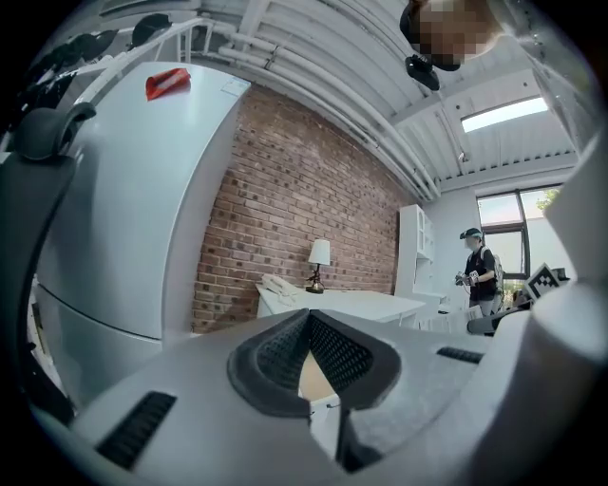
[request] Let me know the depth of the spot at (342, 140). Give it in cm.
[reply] 139.8 cm
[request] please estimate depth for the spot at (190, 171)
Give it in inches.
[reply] 10.4 in
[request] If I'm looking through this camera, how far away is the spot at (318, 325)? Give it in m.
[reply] 0.095 m
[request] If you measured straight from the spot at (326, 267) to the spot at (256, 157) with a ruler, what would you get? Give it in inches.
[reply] 40.2 in
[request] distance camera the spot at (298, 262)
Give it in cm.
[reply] 105.9 cm
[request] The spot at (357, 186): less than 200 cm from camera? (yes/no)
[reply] yes
